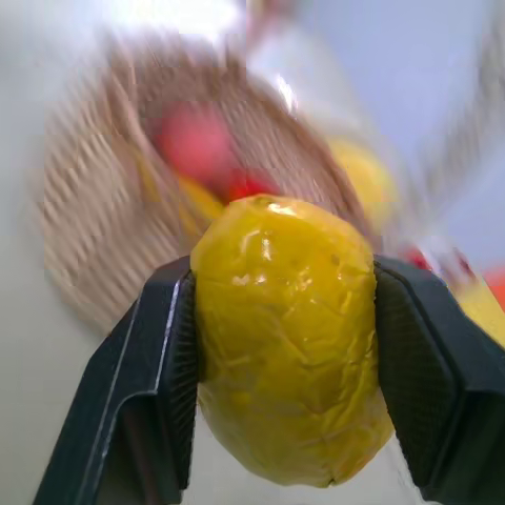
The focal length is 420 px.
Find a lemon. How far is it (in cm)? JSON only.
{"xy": [291, 400], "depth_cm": 7.6}
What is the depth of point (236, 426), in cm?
8.3
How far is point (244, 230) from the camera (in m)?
0.08
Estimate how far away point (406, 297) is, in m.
0.07
